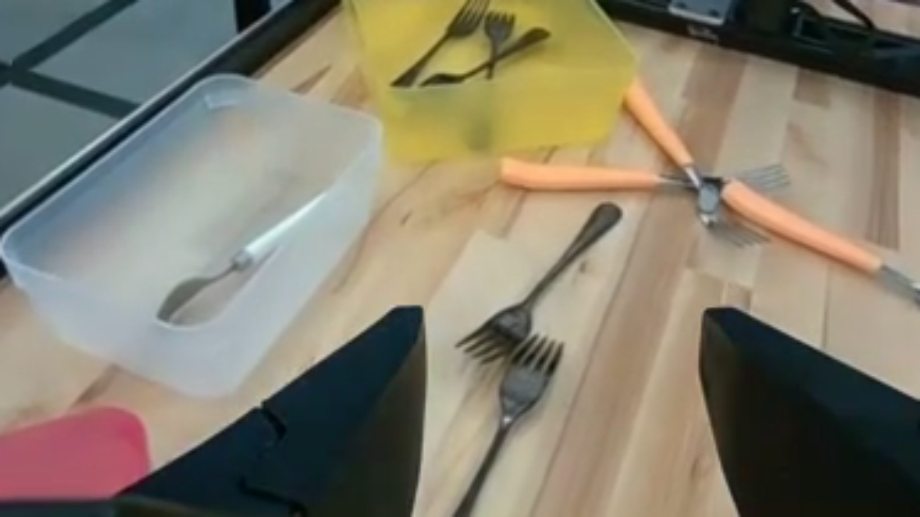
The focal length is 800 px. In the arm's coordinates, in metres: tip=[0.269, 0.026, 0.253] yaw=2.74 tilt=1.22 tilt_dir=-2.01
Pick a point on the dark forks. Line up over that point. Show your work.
Dark forks: pixel (522, 358)
Spot straight below the gripper: below the picture
Offset right in the picture: about 0.030 m
Offset up in the picture: about 0.207 m
Picture right, in the arm's axes = (cos(yaw), sin(yaw)) = (cos(2.74), sin(2.74)) = (-0.920, 0.391)
Picture up, in the arm's axes = (-sin(yaw), cos(yaw)) = (-0.391, -0.920)
Move = offset right * picture right + offset up * picture up = 0.030 * (-0.920, 0.391) + 0.207 * (-0.391, -0.920) = (-0.109, -0.179) m
New position = tip + move = (0.269, 0.026) + (-0.109, -0.179) = (0.160, -0.153) m
Length of the move = sqrt((-0.109)^2 + (-0.179)^2) = 0.210 m
Lined up already (within 0.02 m)? 0.210 >= 0.02, so no
